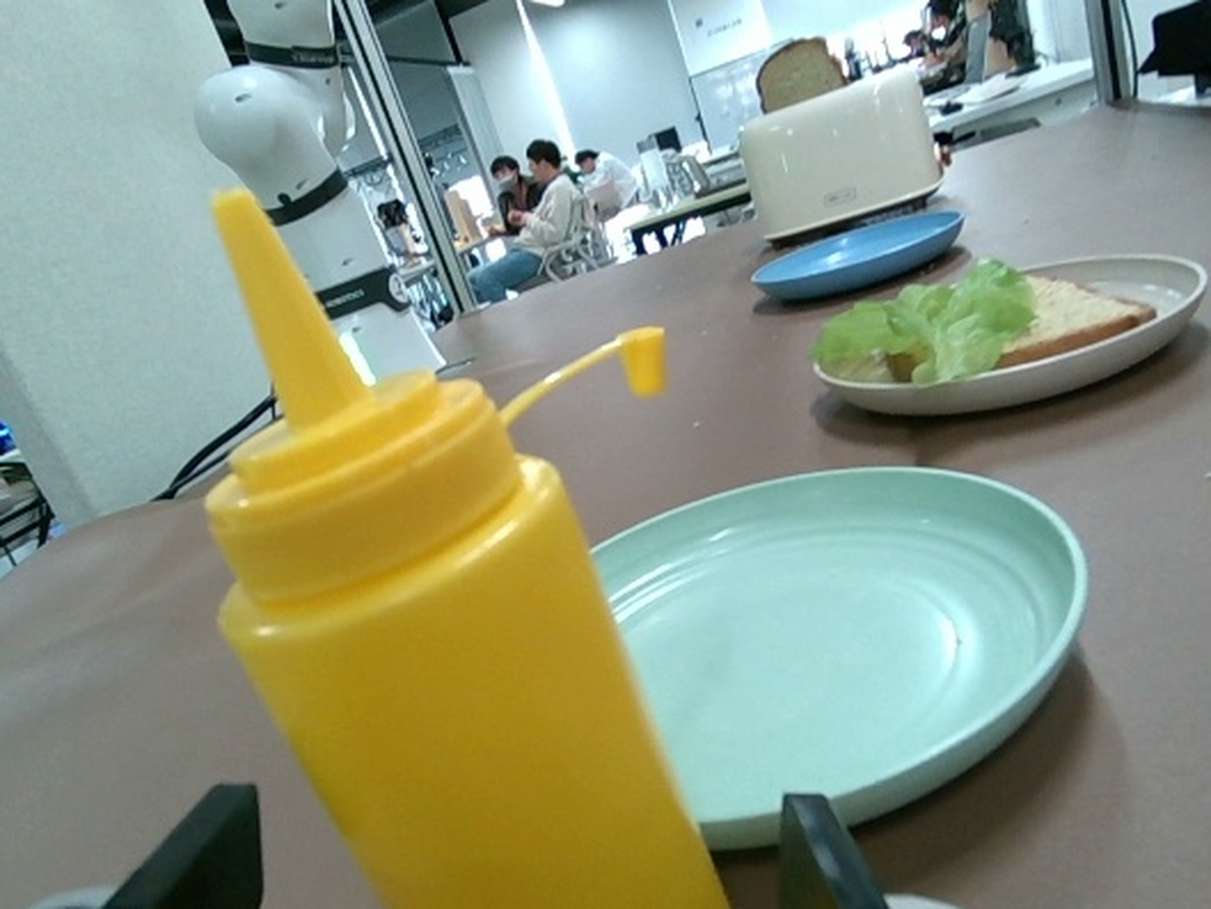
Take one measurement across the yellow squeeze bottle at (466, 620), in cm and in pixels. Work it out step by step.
Actual size: about 4.2 cm
Opposite edges: (264, 699), (593, 571)
Apparent size = sqrt((593 - 264)^2 + (699 - 571)^2) = 353 px
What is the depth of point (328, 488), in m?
0.095
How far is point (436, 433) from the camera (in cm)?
9.9
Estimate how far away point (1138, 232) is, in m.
0.650
